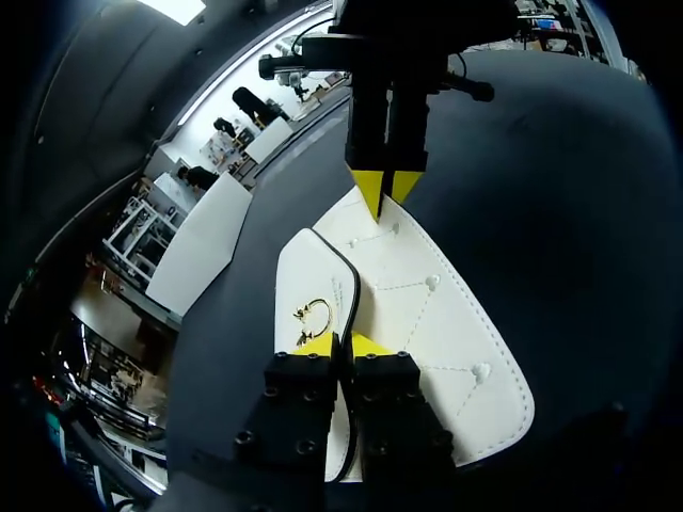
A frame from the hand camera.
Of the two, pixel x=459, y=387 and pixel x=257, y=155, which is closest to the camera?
pixel x=459, y=387

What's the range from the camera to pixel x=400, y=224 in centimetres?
about 13.8 centimetres

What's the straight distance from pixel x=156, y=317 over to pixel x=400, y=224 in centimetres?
about 380.5 centimetres

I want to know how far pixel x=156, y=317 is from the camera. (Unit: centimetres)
about 247.5 centimetres

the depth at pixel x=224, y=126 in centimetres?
about 418.5 centimetres

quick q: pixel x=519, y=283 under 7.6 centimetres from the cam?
no

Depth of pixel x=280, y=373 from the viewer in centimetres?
about 7.5 centimetres

